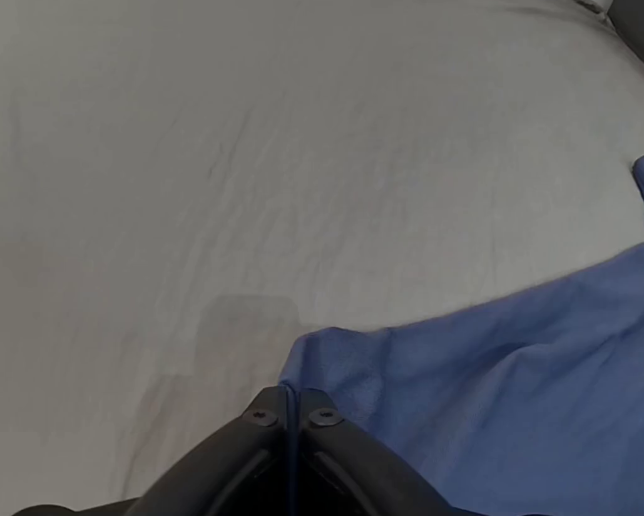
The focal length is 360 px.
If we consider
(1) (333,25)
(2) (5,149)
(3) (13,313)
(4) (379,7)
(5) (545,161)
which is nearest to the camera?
(3) (13,313)

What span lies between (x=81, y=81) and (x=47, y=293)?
19.1 cm

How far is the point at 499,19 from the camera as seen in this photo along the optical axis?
1.444 ft

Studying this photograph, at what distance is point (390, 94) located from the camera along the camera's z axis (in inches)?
10.78

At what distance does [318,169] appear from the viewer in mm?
221

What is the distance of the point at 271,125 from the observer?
23.3 cm

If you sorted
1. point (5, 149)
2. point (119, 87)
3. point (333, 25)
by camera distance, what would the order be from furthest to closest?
1. point (333, 25)
2. point (119, 87)
3. point (5, 149)

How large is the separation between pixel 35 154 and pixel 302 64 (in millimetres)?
225

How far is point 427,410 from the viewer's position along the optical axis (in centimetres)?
16.4

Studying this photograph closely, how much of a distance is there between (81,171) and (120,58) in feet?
0.440

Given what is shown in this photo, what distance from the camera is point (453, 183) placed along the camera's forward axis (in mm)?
238

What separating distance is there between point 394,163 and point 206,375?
177 millimetres

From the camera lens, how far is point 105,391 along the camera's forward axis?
140 millimetres

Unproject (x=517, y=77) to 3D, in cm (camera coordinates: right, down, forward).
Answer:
(23.6, -20.8, 34.7)

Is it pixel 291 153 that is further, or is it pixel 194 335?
pixel 291 153

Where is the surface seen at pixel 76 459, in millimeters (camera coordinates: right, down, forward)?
(-110, 96, 121)

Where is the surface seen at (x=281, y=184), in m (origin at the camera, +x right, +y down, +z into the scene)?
(-0.024, -0.044, 0.210)

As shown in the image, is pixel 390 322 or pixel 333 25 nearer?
pixel 390 322

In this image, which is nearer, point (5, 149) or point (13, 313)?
point (13, 313)

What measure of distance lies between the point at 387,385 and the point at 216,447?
0.108 m

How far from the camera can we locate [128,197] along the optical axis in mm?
187

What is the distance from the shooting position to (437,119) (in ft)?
0.884

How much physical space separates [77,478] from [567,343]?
0.277 metres
